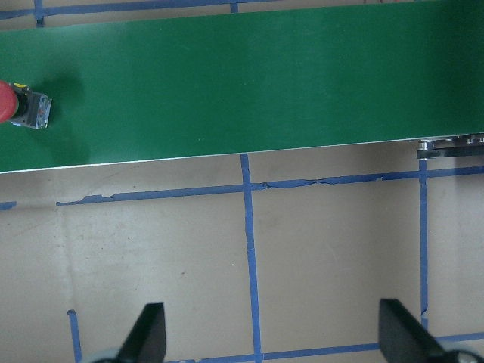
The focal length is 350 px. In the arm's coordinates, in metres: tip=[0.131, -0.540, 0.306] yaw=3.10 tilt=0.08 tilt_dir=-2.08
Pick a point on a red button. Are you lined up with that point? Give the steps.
Red button: pixel (9, 100)
Spot straight below the gripper: (244, 216)
Error right in the image ≈ -0.224 m
Error up in the image ≈ 0.135 m
Image right, in the arm's axes = (cos(yaw), sin(yaw)) = (cos(3.10), sin(3.10)) = (-0.999, 0.042)
Image up, in the arm's axes = (-sin(yaw), cos(yaw)) = (-0.042, -0.999)
Move = error right · image right + error up · image up = -0.224 · (-0.999, 0.042) + 0.135 · (-0.042, -0.999) = (0.218, -0.144) m
Goal = tip + move = (0.131, -0.540) + (0.218, -0.144) = (0.349, -0.684) m
Distance to move = √(0.218² + (-0.144)²) = 0.261 m
Lined up (within 0.02 m)? 0.261 ≥ 0.02, so no
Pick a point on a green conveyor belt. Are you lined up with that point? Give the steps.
Green conveyor belt: pixel (148, 90)
Spot straight below the gripper: (244, 216)
Error right in the image ≈ -0.103 m
Error up in the image ≈ 0.152 m
Image right, in the arm's axes = (cos(yaw), sin(yaw)) = (cos(3.10), sin(3.10)) = (-0.999, 0.042)
Image up, in the arm's axes = (-sin(yaw), cos(yaw)) = (-0.042, -0.999)
Move = error right · image right + error up · image up = -0.103 · (-0.999, 0.042) + 0.152 · (-0.042, -0.999) = (0.097, -0.156) m
Goal = tip + move = (0.131, -0.540) + (0.097, -0.156) = (0.228, -0.696) m
Distance to move = √(0.097² + (-0.156)²) = 0.184 m
Lined up (within 0.02 m)? 0.184 ≥ 0.02, so no
